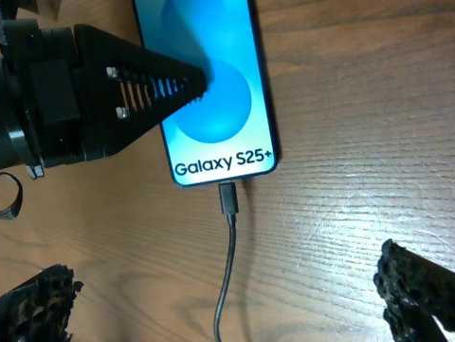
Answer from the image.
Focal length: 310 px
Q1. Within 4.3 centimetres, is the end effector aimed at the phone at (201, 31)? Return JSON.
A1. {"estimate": false}

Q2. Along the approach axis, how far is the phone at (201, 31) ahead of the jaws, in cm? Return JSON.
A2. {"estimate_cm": 15.3}

